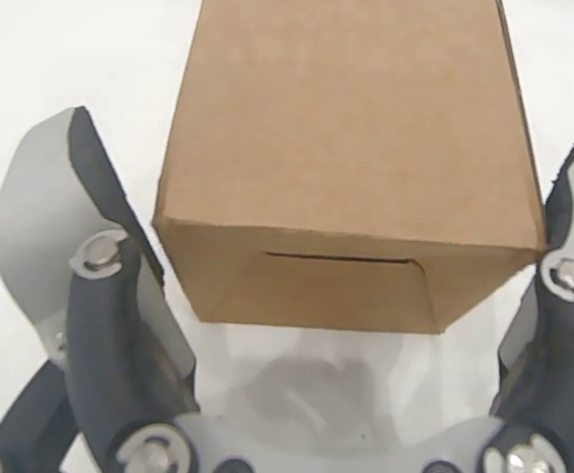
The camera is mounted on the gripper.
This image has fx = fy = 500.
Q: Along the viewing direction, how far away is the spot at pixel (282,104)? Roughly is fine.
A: 101 millimeters
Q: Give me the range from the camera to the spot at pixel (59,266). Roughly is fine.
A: 91 millimeters
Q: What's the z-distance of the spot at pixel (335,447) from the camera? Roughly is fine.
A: 155 millimeters
